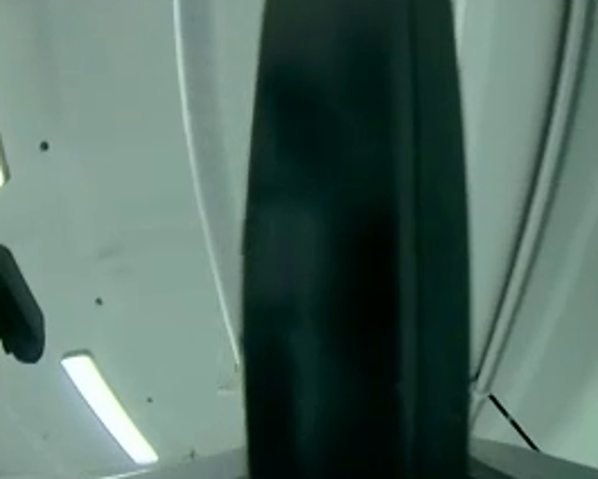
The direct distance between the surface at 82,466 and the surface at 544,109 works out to 4.3m.
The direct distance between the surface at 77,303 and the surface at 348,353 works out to 2.6m.
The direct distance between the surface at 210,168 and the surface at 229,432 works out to 3.0m.
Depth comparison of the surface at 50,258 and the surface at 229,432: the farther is the surface at 229,432.
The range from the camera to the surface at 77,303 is 2.1m.
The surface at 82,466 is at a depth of 2.8m.
